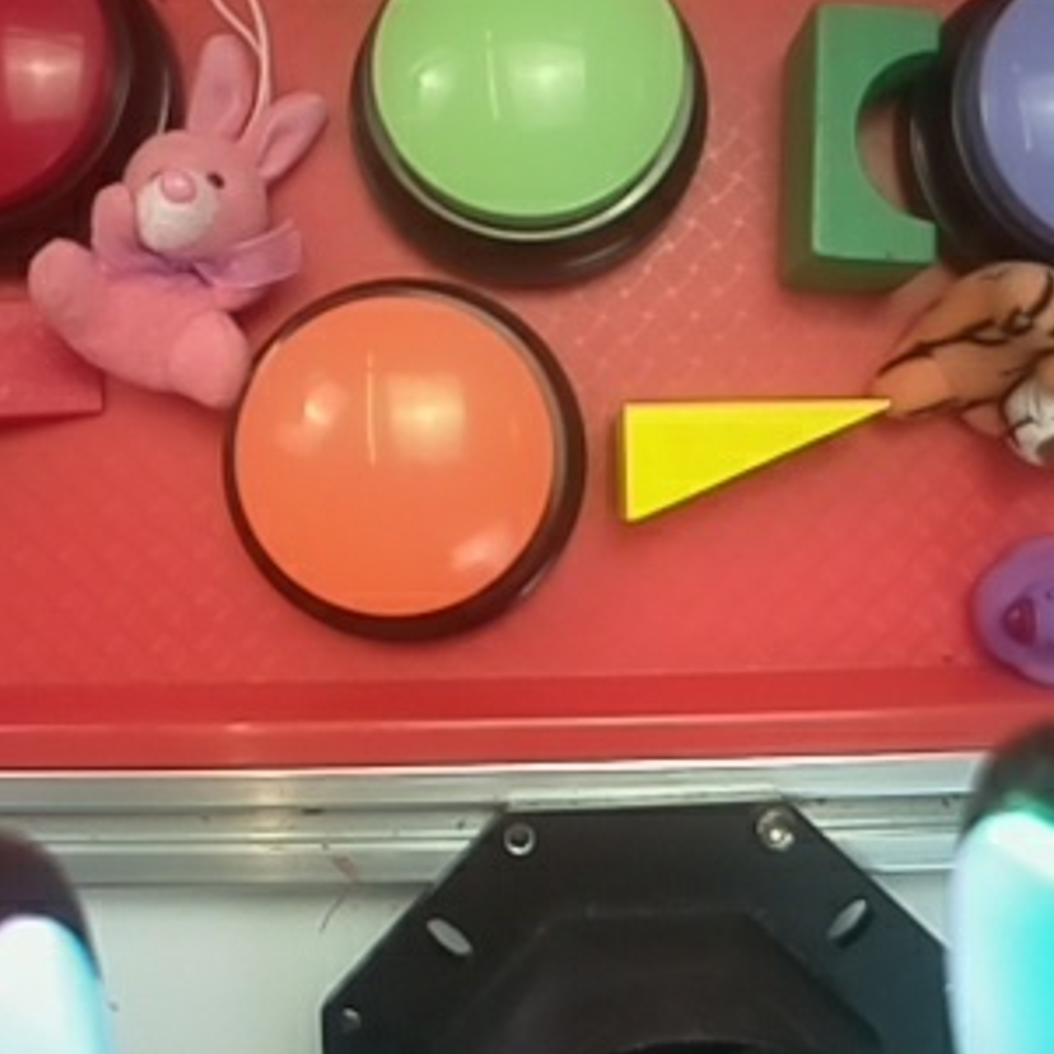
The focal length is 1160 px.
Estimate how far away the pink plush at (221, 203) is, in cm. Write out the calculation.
True size ≈ 7.9 cm
Opposite edges: (106, 369), (297, 96)
Size in the image = √((297 - 106)² + (369 - 96)²) = 333 px
Distance = focal length · true size / size in the image = 1160 · 7.9 / 333 = 27.5 cm
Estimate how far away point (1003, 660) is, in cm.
27.4
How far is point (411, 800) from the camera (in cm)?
27.5
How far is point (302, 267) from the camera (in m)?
0.280
